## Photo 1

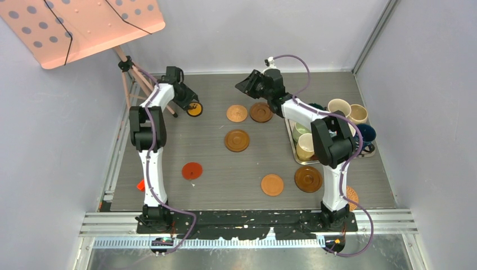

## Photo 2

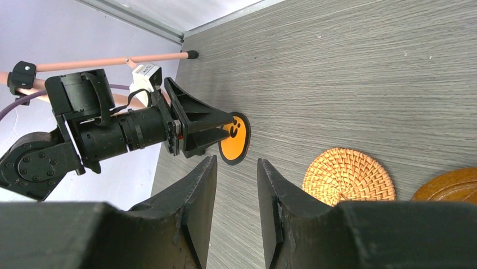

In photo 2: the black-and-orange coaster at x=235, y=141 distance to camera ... 0.40 meters
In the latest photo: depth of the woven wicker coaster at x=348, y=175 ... 0.25 meters
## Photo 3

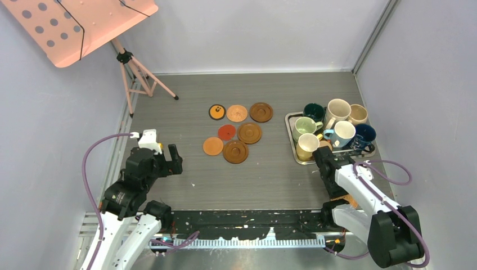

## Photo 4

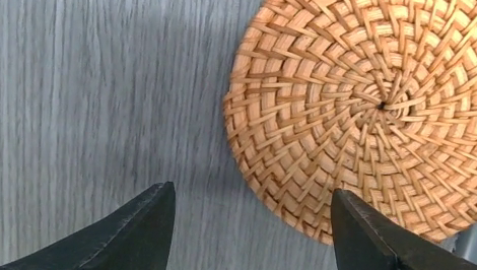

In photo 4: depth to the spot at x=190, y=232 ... 0.17 meters
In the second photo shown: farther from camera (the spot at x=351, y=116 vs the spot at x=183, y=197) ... The spot at x=351, y=116
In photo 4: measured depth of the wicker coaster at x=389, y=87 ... 0.15 meters
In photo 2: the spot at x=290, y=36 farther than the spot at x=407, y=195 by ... 0.14 meters
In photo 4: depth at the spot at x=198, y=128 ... 0.16 meters
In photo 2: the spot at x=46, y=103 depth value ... 0.54 meters
